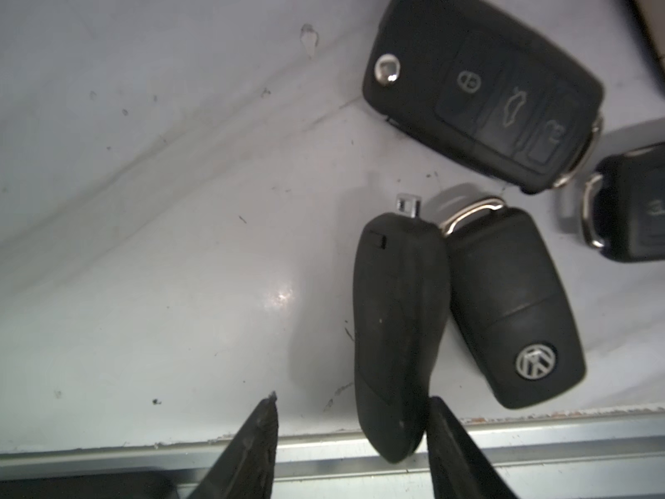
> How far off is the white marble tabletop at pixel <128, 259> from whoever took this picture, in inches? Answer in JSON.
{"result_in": 4.0}
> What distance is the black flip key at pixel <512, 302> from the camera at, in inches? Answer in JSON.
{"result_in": 3.3}
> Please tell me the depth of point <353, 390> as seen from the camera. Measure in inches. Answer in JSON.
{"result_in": 4.4}
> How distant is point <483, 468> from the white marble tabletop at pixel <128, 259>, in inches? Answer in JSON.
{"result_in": 4.8}
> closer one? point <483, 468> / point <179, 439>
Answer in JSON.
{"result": "point <483, 468>"}
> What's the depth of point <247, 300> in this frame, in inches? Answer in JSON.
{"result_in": 4.1}
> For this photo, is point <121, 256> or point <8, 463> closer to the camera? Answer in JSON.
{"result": "point <121, 256>"}
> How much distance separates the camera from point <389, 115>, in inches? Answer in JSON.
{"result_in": 3.2}
